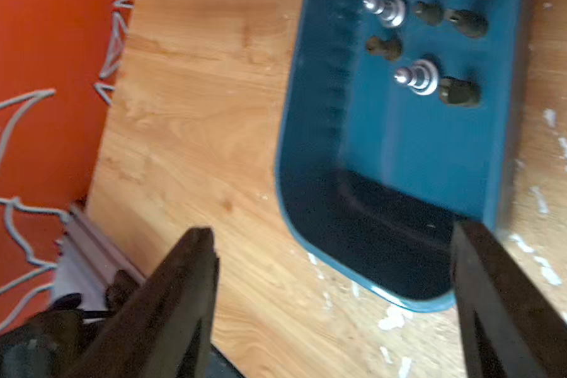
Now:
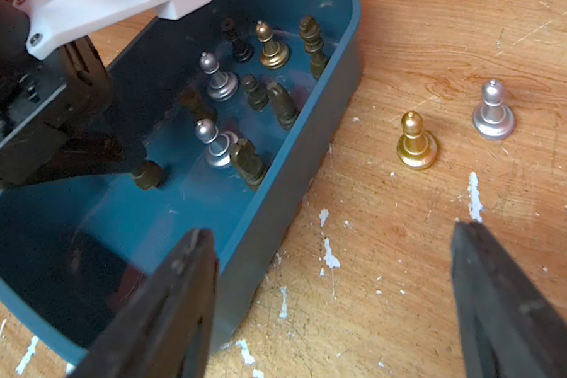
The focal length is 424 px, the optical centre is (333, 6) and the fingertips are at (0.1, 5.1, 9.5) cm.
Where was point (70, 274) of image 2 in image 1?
[356, 211]
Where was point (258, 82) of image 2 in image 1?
[430, 7]
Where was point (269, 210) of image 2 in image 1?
[508, 135]
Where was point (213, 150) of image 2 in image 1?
[416, 84]
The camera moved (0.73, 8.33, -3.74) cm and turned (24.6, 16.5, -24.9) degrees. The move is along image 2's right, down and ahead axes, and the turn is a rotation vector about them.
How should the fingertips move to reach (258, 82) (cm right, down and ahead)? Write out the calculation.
Match in image 1: (430, 7)
Lens distortion: small
With the camera's turn undone = (430, 7) rotated by (-24.6, -16.5, 24.9) degrees = (259, 213)
Shift in y = 213 - 82 = 131 px
Pixels from centre = 213 - 6 = 207 px
Depth = (focal length × move down - pixels from centre × move ahead) / shift = (424 × 8.33 - 207 × (-3.74)) / 131 = (3531.92 - (-774.18)) / 131 = 4306.1 / 131 = 32.9 cm
Right of the camera ≈ -5.8 cm
Down from the camera ≈ 5.5 cm
From the fingertips = (right, down, depth) - fingertips = (-5.8, 5.5, 32.9) - (0.1, 5.1, 9.5) = (-5.9, 0.4, 23.4) cm
Between the fingers? no
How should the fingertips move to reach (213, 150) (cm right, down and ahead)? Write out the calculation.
Match in image 1: (416, 84)
Lens distortion: small
With the camera's turn undone = (416, 84) rotated by (-24.6, -16.5, 24.9) degrees = (204, 304)
Shift in y = 304 - 150 = 154 px
Pixels from centre = 304 - 6 = 298 px
Depth = (focal length × move down - pixels from centre × move ahead) / shift = (424 × 8.33 - 298 × (-3.74)) / 154 = (3531.92 - (-1114.52)) / 154 = 4646.44 / 154 = 30.2 cm
Right of the camera ≈ -8.5 cm
Down from the camera ≈ 9.5 cm
From the fingertips = (right, down, depth) - fingertips = (-8.5, 9.5, 30.2) - (0.1, 5.1, 9.5) = (-8.6, 4.4, 20.7) cm
Between the fingers? no
